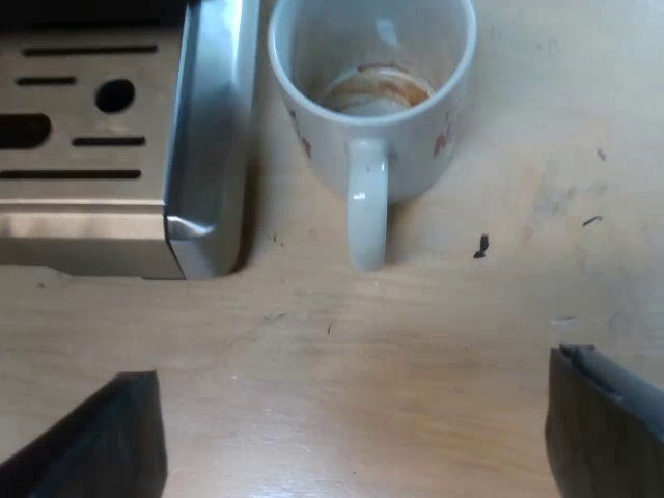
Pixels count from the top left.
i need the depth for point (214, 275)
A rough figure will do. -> About 31 cm.
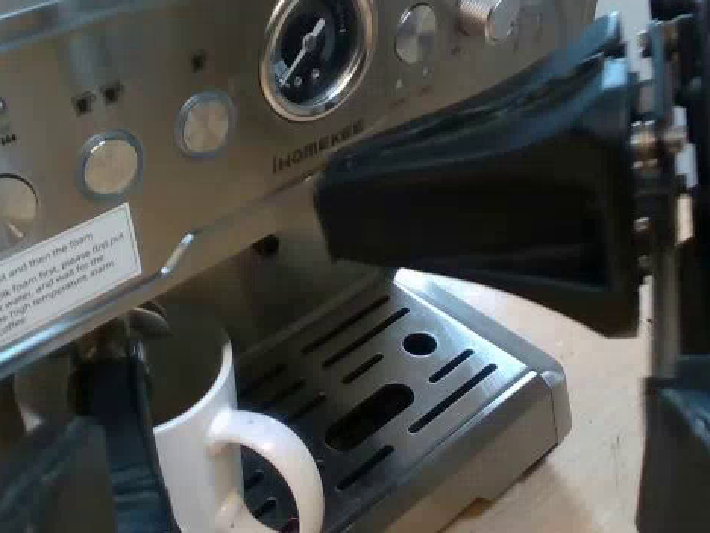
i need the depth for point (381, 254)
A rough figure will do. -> About 21 cm.
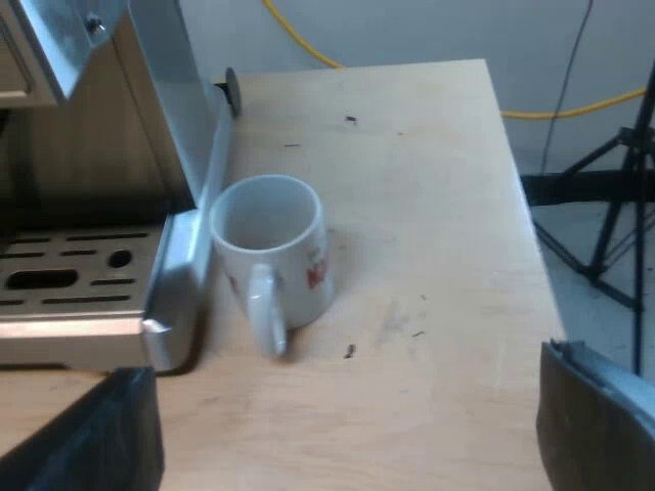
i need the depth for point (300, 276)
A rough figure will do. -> About 46 cm.
